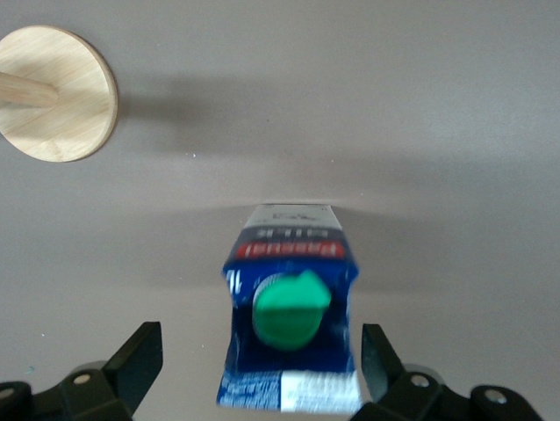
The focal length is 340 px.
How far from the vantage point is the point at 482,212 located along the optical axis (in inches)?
13.68

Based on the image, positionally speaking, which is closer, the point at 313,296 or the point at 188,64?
the point at 313,296

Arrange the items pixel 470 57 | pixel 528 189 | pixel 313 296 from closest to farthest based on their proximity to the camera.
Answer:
pixel 313 296 → pixel 470 57 → pixel 528 189

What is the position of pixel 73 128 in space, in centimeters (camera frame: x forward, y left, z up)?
(33.0, 20.1, 7.9)

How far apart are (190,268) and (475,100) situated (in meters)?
0.334

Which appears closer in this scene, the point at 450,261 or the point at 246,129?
the point at 246,129

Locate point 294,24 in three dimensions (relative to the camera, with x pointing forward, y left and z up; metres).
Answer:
(0.317, -0.013, 0.173)

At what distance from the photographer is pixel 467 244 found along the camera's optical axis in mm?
355

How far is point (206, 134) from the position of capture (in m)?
0.338

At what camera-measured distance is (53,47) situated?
0.315 metres

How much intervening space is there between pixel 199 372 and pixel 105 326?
0.119 m

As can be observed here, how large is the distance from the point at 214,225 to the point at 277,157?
96 millimetres

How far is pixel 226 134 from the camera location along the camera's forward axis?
33.8cm

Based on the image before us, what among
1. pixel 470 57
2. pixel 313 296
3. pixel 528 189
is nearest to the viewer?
pixel 313 296

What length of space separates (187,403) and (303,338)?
0.323 metres

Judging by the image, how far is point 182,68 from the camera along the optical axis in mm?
326

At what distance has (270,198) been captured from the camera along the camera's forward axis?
1.146 feet

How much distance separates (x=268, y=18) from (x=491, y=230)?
0.309m

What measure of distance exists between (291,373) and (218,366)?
0.867 feet

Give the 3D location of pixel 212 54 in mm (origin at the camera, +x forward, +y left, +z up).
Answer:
(323, 64, 147)

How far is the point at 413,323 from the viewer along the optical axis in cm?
37.4

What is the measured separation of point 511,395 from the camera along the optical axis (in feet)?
0.308
